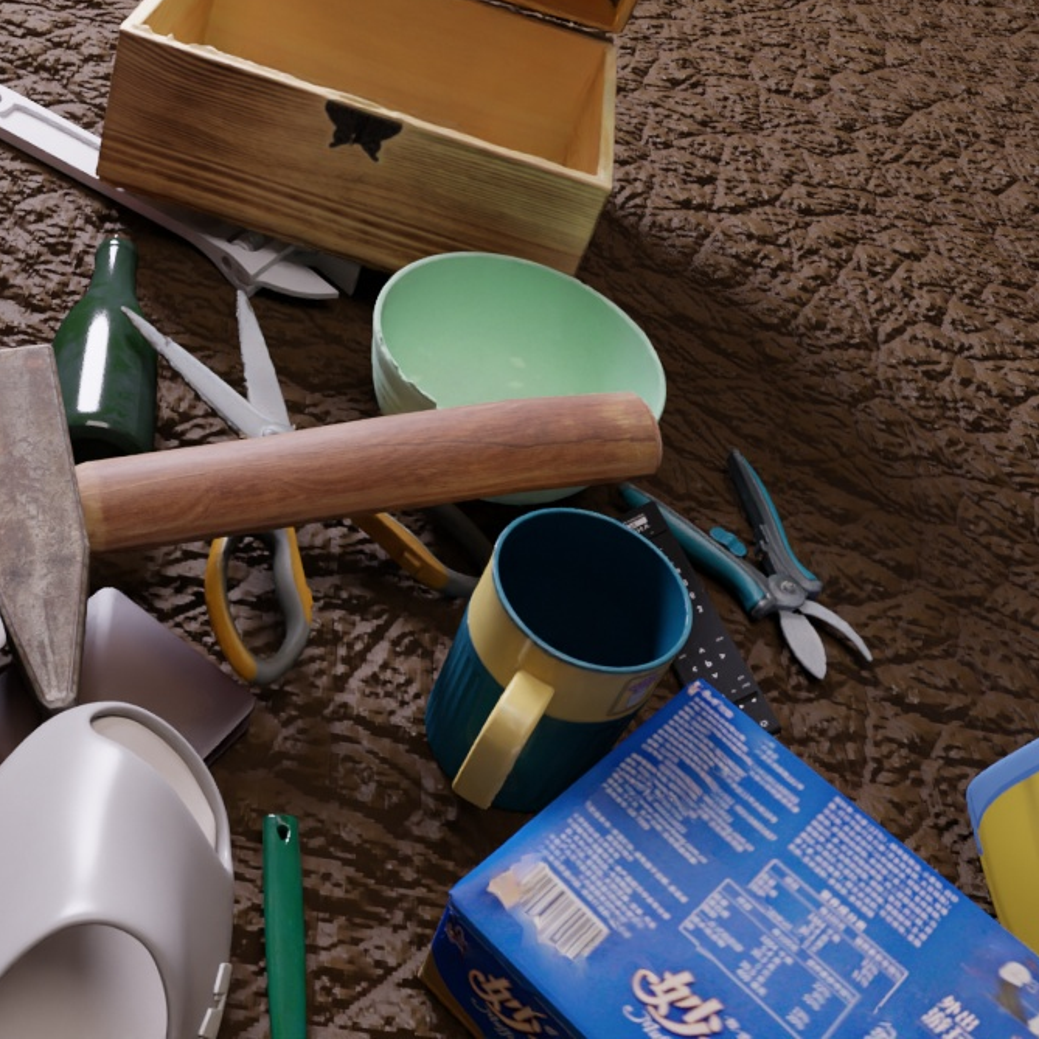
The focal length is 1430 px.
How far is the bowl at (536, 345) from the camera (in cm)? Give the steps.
Edges: (370, 353), (660, 360)
Physical size across the line of sight ~ 14.8 cm
Apparent size = sqrt((660 - 370)**2 + (360 - 353)**2) = 290 px
Distance from the camera = focal length * physical size / apparent size = 1430 * 14.8 / 290 = 73.0 cm
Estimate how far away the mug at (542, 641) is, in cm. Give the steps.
Edges: (620, 522), (486, 809)
Physical size across the line of sight ~ 12.9 cm
Apparent size = sqrt((620 - 486)**2 + (809 - 522)**2) = 317 px
Distance from the camera = focal length * physical size / apparent size = 1430 * 12.9 / 317 = 58.2 cm
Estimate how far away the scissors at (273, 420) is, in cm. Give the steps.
Edges: (129, 308), (291, 667)
Physical size across the line of sight ~ 18.1 cm
Apparent size = sqrt((291 - 129)**2 + (667 - 308)**2) = 394 px
Distance from the camera = focal length * physical size / apparent size = 1430 * 18.1 / 394 = 65.7 cm
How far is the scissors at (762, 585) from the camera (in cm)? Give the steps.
Edges: (622, 485), (825, 674)
Physical size across the line of sight ~ 14.4 cm
Apparent size = sqrt((825 - 622)**2 + (674 - 485)**2) = 277 px
Distance from the camera = focal length * physical size / apparent size = 1430 * 14.4 / 277 = 74.3 cm
